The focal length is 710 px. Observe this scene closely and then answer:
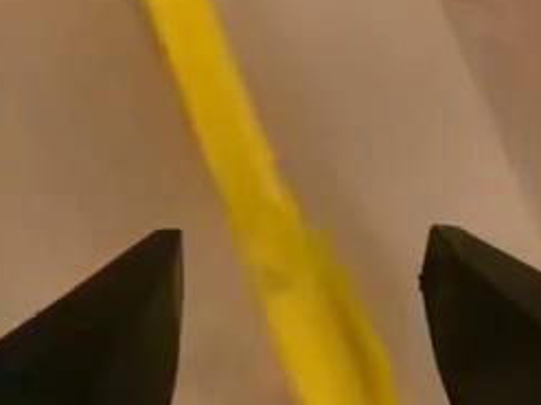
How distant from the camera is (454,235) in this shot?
104mm

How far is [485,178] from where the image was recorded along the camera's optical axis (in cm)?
12.5

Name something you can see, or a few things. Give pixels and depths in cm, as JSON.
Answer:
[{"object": "long pen", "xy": [215, 134], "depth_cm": 11.3}]

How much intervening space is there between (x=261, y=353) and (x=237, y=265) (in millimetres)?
17

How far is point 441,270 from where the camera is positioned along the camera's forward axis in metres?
0.098

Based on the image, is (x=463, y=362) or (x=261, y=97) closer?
(x=463, y=362)

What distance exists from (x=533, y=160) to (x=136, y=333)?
0.267 ft

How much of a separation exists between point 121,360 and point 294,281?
5.2 cm

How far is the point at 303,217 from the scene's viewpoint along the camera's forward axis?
122 mm

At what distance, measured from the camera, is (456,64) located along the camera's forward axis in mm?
119

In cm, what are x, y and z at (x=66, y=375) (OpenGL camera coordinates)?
(-1.8, -1.5, -6.3)

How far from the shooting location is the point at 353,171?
121mm

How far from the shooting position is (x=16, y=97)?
110mm

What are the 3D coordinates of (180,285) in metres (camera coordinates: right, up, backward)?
(-0.012, -0.011, -0.099)

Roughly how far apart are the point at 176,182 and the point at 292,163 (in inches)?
0.78

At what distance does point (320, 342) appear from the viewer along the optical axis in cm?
11.7

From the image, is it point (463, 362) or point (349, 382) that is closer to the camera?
point (463, 362)
